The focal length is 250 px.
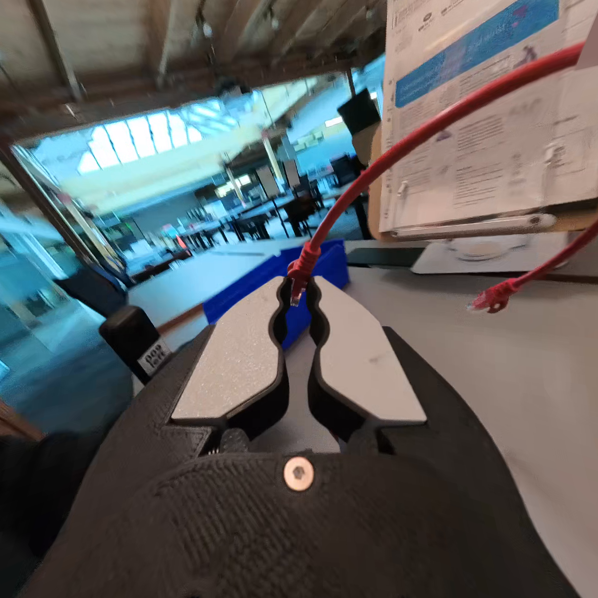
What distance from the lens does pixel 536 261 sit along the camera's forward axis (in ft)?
1.337

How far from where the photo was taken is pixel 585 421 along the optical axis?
21.0cm

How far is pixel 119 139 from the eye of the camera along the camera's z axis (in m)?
4.800

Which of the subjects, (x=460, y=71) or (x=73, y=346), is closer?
(x=460, y=71)

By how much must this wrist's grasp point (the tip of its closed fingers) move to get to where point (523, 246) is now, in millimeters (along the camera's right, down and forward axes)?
(407, -87, 311)

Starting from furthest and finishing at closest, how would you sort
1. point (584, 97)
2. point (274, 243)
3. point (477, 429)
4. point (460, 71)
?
point (274, 243), point (460, 71), point (584, 97), point (477, 429)

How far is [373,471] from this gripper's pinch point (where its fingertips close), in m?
0.104

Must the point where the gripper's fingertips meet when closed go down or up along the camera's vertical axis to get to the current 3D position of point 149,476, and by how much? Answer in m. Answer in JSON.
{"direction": "down", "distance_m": 0.045}

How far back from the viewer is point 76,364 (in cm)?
314.7

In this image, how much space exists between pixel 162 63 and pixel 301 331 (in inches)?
209.00

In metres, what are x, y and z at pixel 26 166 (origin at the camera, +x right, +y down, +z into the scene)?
(-4.116, -1.996, 3.787)

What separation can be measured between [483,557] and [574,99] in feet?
1.564

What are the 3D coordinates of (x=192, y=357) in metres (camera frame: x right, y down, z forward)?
(-0.035, 0.019, 0.081)

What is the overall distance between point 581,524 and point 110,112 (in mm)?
6101

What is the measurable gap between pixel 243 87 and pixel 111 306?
16.753 ft

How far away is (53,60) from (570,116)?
5519 mm

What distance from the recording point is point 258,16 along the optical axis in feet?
13.417

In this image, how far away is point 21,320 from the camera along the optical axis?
417.3cm

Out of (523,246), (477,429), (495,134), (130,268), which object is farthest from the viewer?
(130,268)

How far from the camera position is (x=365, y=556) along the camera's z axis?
4.0cm

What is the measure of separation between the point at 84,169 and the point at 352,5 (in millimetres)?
5897

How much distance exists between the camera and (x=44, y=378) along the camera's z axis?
313.4 cm

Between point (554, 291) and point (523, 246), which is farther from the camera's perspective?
point (523, 246)

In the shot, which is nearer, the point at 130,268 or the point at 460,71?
the point at 460,71

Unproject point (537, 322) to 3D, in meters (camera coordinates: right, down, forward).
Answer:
(0.295, 0.029, 0.310)

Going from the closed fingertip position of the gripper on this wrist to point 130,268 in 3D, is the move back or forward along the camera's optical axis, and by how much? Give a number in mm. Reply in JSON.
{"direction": "forward", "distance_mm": 3351}

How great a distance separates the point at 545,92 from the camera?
1.024 ft
